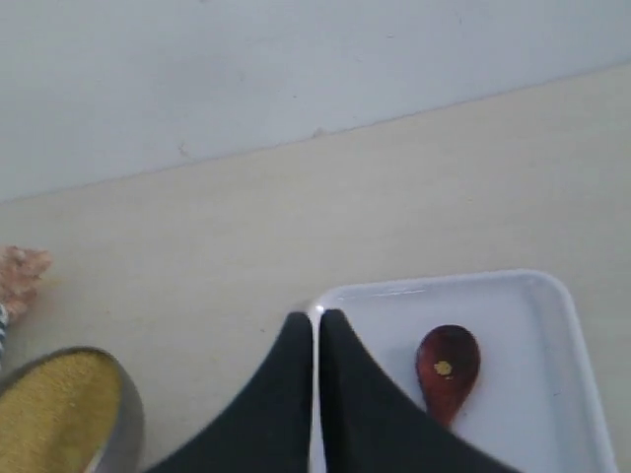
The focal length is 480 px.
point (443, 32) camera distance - 57.0 centimeters
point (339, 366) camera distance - 8.8 centimeters
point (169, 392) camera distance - 39.0 centimeters
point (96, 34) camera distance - 62.5 centimeters
